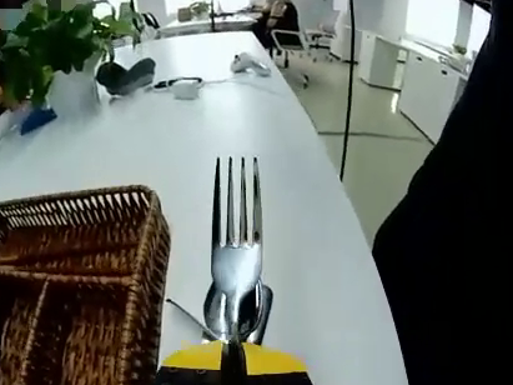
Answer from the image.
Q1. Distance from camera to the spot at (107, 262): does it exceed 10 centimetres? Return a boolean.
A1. True

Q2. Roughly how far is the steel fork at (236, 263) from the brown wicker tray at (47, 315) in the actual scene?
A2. Roughly 16.2 centimetres

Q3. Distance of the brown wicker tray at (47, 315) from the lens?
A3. Roughly 14.0 centimetres

